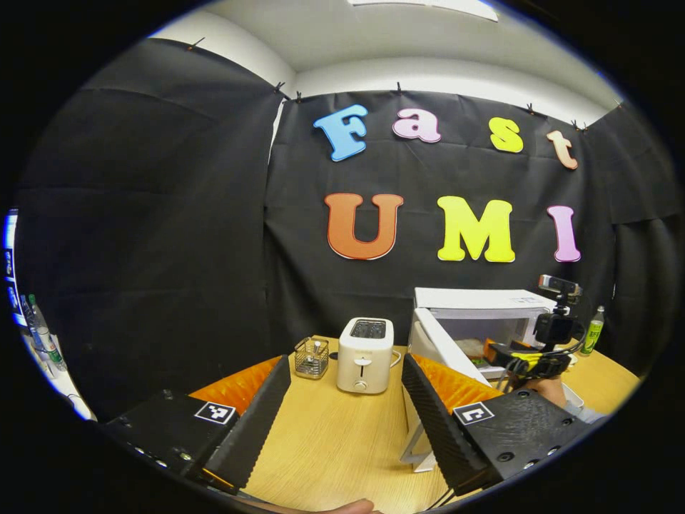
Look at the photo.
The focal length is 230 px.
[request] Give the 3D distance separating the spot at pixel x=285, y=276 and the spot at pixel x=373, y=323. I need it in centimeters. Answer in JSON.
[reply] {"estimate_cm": 46.5}
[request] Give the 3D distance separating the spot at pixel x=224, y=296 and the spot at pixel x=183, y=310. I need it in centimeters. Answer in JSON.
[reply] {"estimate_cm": 16.2}
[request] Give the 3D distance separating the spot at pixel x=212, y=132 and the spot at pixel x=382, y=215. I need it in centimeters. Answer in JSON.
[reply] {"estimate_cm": 74.0}
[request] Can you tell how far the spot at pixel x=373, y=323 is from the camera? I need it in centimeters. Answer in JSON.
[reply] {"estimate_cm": 55.1}
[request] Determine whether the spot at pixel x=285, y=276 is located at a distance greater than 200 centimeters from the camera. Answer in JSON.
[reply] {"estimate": false}
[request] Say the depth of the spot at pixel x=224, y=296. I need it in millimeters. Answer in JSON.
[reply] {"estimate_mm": 699}
